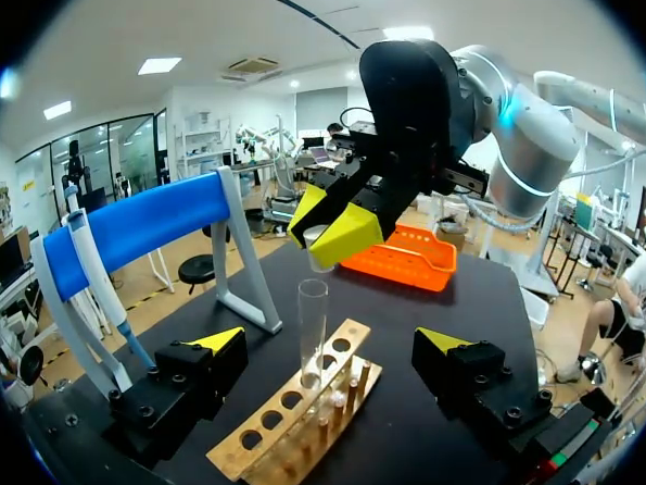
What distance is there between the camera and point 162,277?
1.70 meters

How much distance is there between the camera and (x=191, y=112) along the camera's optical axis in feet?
11.73

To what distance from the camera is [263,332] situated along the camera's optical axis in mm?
373

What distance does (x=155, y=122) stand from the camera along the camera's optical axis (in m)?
3.83

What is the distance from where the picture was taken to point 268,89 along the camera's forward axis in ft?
15.54

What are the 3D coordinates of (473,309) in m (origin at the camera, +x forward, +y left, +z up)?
(0.403, -0.323, -0.142)

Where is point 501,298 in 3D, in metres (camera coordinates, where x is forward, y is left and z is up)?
(0.423, -0.429, -0.133)

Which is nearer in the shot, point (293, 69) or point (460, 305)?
point (460, 305)

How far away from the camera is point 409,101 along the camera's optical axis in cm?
12.6

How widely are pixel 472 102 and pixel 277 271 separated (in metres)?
0.52

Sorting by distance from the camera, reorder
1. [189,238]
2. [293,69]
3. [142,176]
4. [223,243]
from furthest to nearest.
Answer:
1. [142,176]
2. [293,69]
3. [189,238]
4. [223,243]

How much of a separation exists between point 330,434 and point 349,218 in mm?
247

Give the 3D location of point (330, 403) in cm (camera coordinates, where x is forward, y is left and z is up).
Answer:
(23.5, -0.8, -20.0)

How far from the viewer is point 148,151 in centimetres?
400.2

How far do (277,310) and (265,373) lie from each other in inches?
5.78

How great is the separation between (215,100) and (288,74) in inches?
66.82

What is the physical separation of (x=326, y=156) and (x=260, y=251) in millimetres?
1436

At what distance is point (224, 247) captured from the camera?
0.39m

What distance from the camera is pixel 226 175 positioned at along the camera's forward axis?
0.975ft

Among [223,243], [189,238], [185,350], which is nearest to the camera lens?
[185,350]

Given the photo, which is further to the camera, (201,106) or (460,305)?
(201,106)

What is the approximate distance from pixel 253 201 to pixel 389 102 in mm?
4122

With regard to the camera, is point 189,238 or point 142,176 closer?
point 189,238
